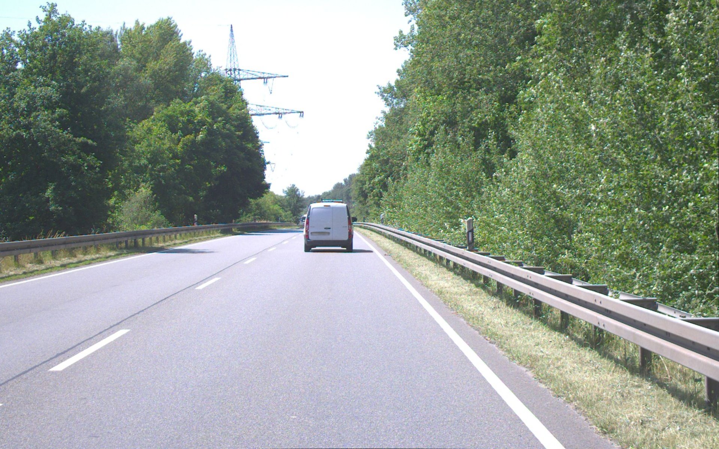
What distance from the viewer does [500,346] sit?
46.7 feet

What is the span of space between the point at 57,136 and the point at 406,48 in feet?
46.5

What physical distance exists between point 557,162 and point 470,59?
2066 cm

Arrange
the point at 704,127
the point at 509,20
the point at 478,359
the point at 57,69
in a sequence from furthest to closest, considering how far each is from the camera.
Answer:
the point at 57,69 → the point at 509,20 → the point at 704,127 → the point at 478,359

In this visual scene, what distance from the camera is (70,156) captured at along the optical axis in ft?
147

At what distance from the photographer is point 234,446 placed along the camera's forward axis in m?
8.15

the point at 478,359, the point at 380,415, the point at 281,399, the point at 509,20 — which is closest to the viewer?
the point at 380,415

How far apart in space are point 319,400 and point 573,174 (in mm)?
15544

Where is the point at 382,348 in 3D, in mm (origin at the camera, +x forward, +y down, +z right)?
(14036, 1397, 279)

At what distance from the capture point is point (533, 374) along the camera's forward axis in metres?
11.8

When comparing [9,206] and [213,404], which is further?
[9,206]

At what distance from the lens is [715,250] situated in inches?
562

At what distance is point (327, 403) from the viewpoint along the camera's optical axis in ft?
32.3

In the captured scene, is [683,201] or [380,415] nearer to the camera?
[380,415]

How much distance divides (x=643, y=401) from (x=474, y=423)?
137cm

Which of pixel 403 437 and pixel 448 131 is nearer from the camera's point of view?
pixel 403 437

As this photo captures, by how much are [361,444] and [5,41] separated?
4297cm

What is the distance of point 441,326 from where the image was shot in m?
16.4

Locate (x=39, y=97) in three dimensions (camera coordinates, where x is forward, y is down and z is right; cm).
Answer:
(4671, -442, -1157)

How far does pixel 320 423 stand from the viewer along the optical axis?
29.5 ft

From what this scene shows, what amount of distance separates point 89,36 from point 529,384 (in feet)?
126

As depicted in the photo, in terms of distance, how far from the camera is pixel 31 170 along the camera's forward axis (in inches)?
1785

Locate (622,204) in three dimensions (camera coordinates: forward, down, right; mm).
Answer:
(16433, -193, 3394)
